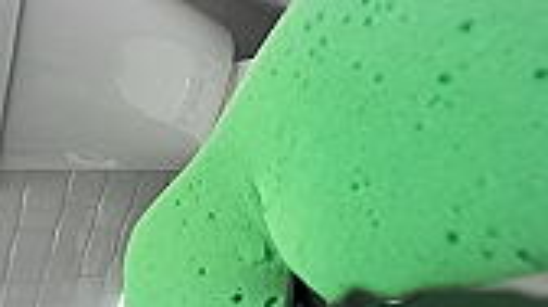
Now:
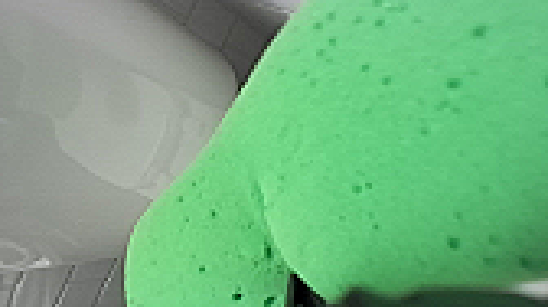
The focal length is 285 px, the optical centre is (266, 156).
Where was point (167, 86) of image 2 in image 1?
[186, 41]
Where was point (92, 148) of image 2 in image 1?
[144, 80]
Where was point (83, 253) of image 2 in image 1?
[142, 157]
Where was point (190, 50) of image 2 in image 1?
[199, 18]
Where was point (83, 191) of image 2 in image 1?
[140, 108]
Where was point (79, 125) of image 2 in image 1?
[137, 65]
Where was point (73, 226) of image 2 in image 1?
[136, 134]
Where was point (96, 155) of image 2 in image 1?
[147, 85]
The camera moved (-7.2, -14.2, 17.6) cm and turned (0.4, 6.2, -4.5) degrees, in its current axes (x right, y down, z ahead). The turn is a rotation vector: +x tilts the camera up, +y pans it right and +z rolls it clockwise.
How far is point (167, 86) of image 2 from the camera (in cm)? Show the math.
Same point in image 1: (186, 41)
Lens distortion: small
With the camera's turn undone = (186, 41) rotated by (-0.4, -6.2, 4.5) degrees = (162, 32)
Parallax in y = 32 - 86 = -54 px
Pixels from centre = 32 - 156 = -124 px
Depth = (focal length × move down - pixels from centre × move ahead) / parallax = (285 × (-14.2) - (-124) × 17.6) / (-54) = (-4047 - (-2182.4)) / (-54) = -1864.6 / (-54) = 34.5 cm
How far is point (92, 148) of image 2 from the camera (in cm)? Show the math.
Same point in image 1: (144, 80)
Lens distortion: small
With the camera's turn undone = (144, 80) rotated by (-0.4, -6.2, 4.5) degrees = (113, 67)
Parallax in y = 67 - 148 = -81 px
Pixels from centre = 67 - 156 = -89 px
Depth = (focal length × move down - pixels from centre × move ahead) / parallax = (285 × (-14.2) - (-89) × 17.6) / (-81) = (-4047 - (-1566.4)) / (-81) = -2480.6 / (-81) = 30.6 cm
